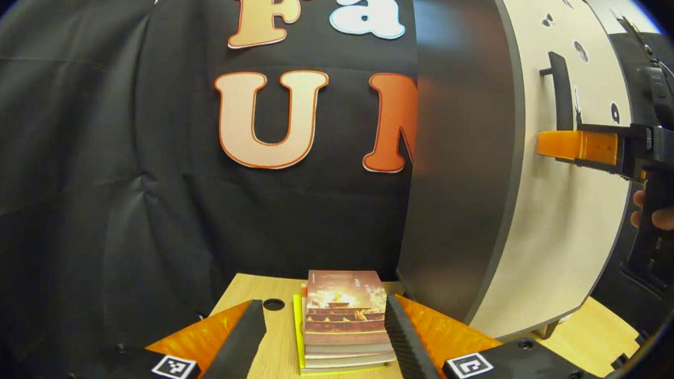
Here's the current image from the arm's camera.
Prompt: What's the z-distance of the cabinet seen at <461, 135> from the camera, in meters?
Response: about 0.352 meters

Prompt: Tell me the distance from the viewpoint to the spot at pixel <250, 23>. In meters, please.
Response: about 0.626 meters

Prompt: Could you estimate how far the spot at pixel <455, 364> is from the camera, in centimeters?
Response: about 6.5 centimeters

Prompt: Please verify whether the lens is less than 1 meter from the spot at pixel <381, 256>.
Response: yes

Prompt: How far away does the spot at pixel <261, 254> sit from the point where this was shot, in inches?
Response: about 29.9 inches

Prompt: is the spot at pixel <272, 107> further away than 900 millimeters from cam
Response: no

